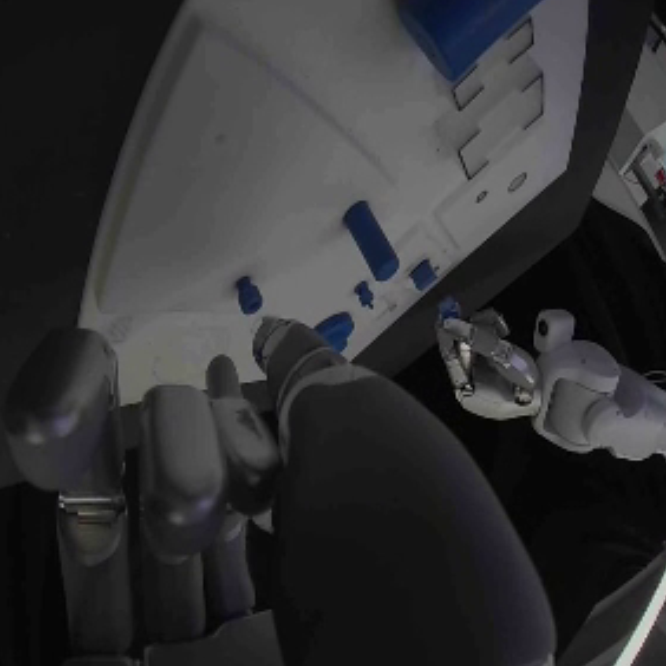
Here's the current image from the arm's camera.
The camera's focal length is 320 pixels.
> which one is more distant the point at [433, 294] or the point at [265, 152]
point at [433, 294]
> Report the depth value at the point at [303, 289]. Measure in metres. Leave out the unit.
0.223
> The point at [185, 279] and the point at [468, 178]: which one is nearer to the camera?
point at [185, 279]
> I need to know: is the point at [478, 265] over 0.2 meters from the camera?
yes
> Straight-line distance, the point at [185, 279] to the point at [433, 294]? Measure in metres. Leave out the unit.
0.379
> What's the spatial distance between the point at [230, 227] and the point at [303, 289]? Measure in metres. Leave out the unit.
0.086
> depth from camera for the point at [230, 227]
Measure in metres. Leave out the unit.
0.143
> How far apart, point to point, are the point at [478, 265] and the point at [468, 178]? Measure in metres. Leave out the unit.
0.288
